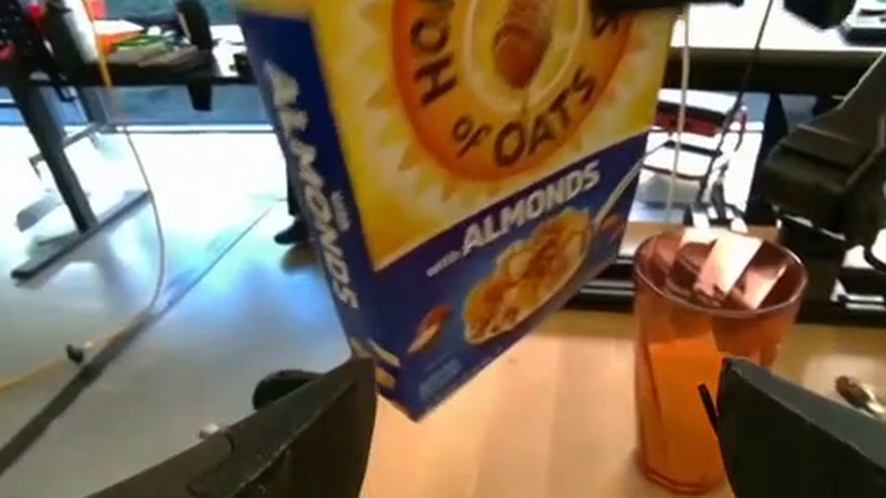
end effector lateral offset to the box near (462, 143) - 20 millimetres left.
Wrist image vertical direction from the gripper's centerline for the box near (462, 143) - Up.
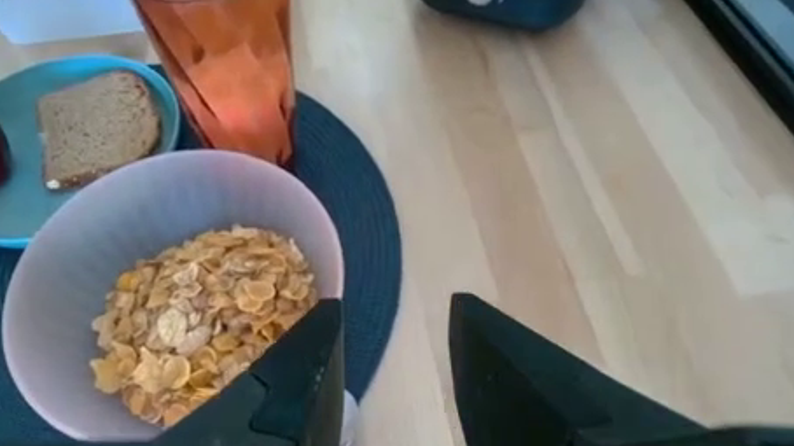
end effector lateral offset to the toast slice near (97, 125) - 193 millimetres left.
